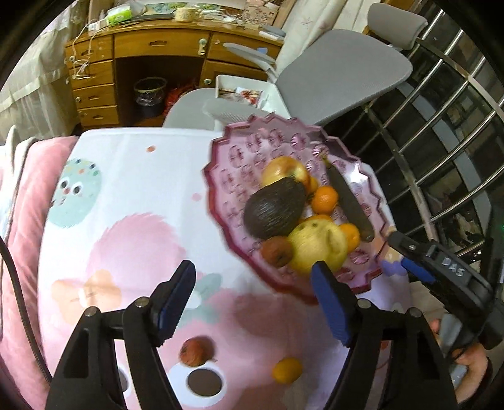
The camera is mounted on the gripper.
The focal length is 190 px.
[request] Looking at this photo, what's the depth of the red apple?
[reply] 24.0 centimeters or so.
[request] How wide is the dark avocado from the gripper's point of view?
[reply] 7.2 centimeters or so.
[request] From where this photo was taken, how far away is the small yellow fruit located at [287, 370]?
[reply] Depth: 16.3 centimeters.
